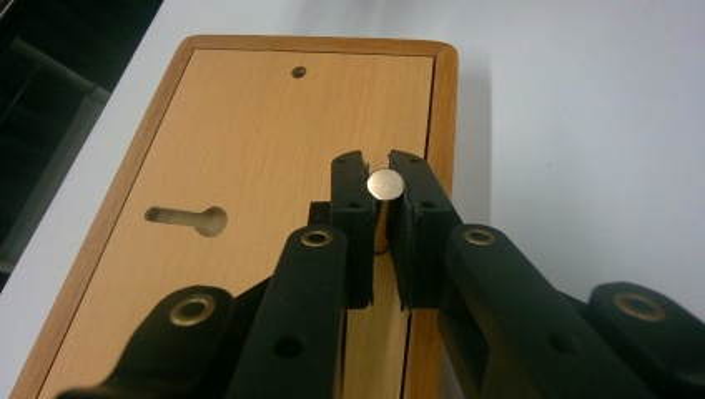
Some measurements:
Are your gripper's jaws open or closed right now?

They are nearly closed, with only a narrow gap between them.

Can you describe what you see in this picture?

Two black gripper fingers hold a small round-topped metal piece above a wooden board with a raised border, which lies on a white surface.

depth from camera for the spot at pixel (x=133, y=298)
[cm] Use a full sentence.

The spot at pixel (x=133, y=298) appears at a camera distance of 10.7 cm.

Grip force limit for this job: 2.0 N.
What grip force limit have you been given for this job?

2.0 N

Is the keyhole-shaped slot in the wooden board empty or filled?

The keyhole-shaped slot is empty.

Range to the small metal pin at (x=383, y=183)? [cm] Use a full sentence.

Seen from the camera, the small metal pin at (x=383, y=183) lies at a depth of 9.2 cm.

